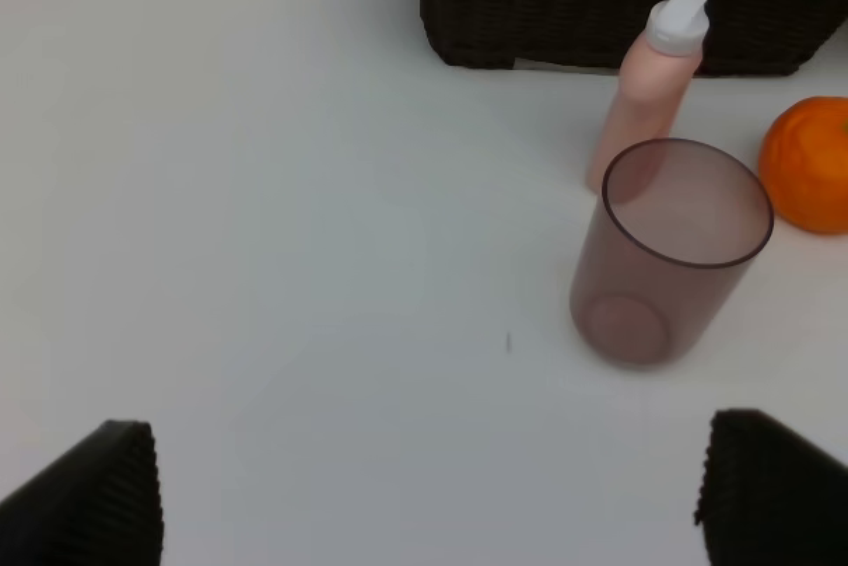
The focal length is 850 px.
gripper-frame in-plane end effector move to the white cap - 12 centimeters to the right, 1 centimeter up
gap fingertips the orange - 37 centimeters
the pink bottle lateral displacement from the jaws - 12 centimeters to the right
